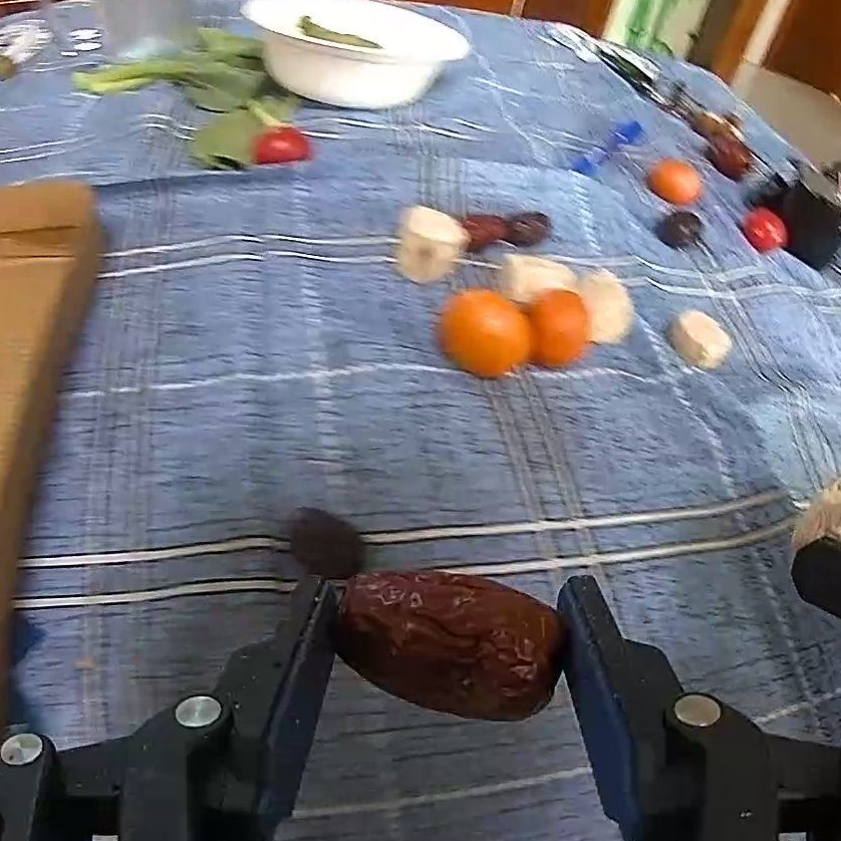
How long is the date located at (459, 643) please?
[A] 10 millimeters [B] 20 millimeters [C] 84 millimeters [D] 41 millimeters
D

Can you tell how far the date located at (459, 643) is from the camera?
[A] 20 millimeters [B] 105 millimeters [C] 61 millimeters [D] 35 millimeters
B

